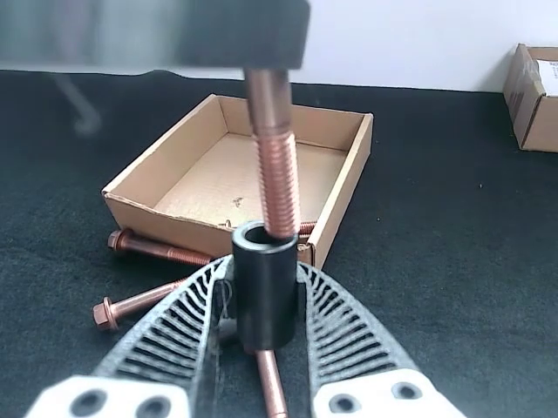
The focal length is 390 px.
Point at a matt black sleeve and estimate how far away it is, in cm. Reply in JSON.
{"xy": [263, 279], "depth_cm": 11.5}
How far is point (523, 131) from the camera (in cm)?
36.8
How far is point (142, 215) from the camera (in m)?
0.28
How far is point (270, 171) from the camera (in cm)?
10.6
